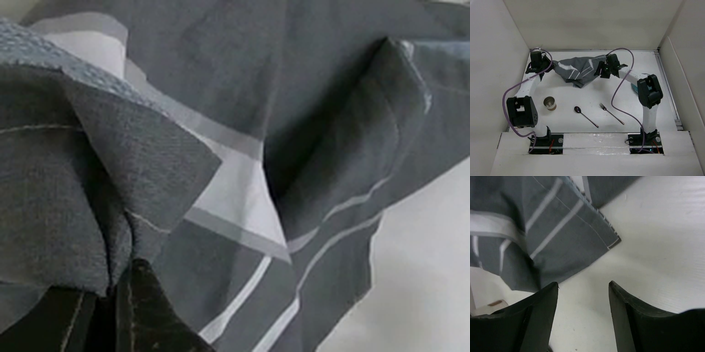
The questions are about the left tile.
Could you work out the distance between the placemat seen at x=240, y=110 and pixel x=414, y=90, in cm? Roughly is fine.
12
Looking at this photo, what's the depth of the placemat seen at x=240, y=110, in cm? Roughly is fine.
35
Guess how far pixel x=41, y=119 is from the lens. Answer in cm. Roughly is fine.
14
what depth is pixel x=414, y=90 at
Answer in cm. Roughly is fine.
42
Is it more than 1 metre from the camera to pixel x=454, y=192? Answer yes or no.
No.
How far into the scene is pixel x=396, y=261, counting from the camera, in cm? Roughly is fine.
48
